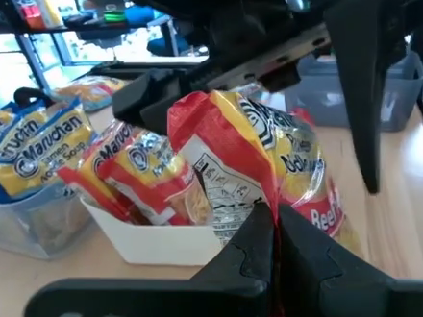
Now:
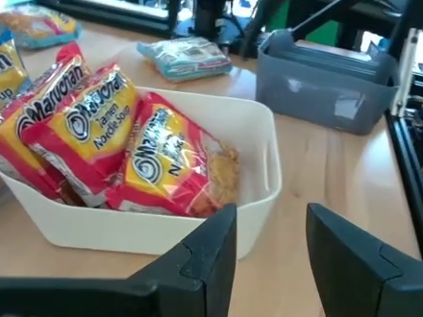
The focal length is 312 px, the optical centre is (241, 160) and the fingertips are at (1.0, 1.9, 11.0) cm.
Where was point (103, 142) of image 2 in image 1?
[160, 170]
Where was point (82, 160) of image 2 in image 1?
[145, 187]
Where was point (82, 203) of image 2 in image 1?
[149, 223]
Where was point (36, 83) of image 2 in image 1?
[103, 132]
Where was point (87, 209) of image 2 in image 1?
[153, 227]
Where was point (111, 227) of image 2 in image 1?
[174, 241]
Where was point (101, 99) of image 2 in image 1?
[155, 137]
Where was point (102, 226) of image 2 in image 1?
[167, 241]
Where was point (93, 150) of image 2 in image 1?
[153, 177]
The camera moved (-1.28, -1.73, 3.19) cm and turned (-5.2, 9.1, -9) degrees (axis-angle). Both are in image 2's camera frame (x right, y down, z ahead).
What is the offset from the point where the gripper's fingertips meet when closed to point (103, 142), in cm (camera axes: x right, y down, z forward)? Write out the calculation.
In image 1: (160, 170)
Lens distortion: small
With the camera's turn undone = (160, 170) rotated by (5.2, -9.1, 9) degrees = (106, 124)
Parallax in y = 124 - 142 = -18 px
Pixels from centre = 124 - 160 = -36 px
Depth = (focal length · move down - pixels from centre · move ahead) / parallax = (312 · (-1.73) - (-36) · 3.19) / (-18) = (-539.76 - (-114.84)) / (-18) = -424.92 / (-18) = 23.6 cm
Right of the camera = (x - centre x) · depth / focal length = (103 - 241) · 23.6 / 312 = -10.4 cm
Down from the camera = (y - centre y) · depth / focal length = (142 - 160) · 23.6 / 312 = -1.4 cm
From the fingertips = (right, down, depth) - fingertips = (-10.4, -1.4, 23.6) - (1.0, 1.9, 11.0) = (-11.4, -3.3, 12.6) cm
Between the fingers? no
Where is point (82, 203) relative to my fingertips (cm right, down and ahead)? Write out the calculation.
In image 1: (149, 223)
Lens distortion: small
With the camera's turn undone = (149, 223) rotated by (5.2, -9.1, 9) degrees = (87, 177)
Parallax in y = 177 - 203 = -26 px
Pixels from centre = 177 - 160 = 17 px
Depth = (focal length · move down - pixels from centre · move ahead) / parallax = (312 · (-1.73) - 17 · 3.19) / (-26) = (-539.76 - 54.23) / (-26) = -593.99 / (-26) = 22.8 cm
Right of the camera = (x - centre x) · depth / focal length = (82 - 241) · 22.8 / 312 = -11.6 cm
Down from the camera = (y - centre y) · depth / focal length = (203 - 160) · 22.8 / 312 = 3.1 cm
From the fingertips = (right, down, depth) - fingertips = (-11.6, 3.1, 22.8) - (1.0, 1.9, 11.0) = (-12.6, 1.2, 11.8) cm
Between the fingers? no
